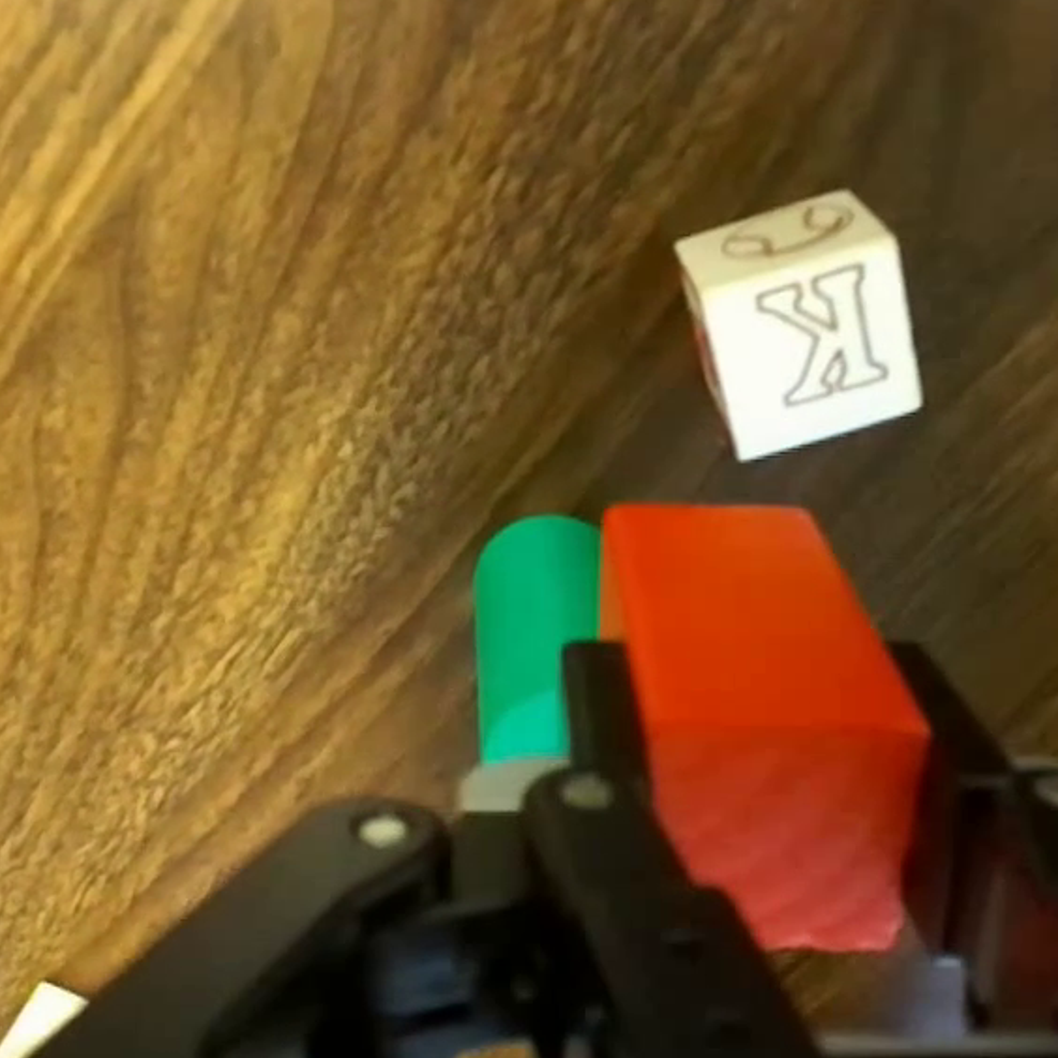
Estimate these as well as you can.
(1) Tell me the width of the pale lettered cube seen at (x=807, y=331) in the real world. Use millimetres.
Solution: 32
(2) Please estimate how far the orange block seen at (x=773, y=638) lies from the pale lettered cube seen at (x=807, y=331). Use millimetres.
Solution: 75
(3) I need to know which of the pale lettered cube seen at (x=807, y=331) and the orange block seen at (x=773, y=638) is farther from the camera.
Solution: pale lettered cube
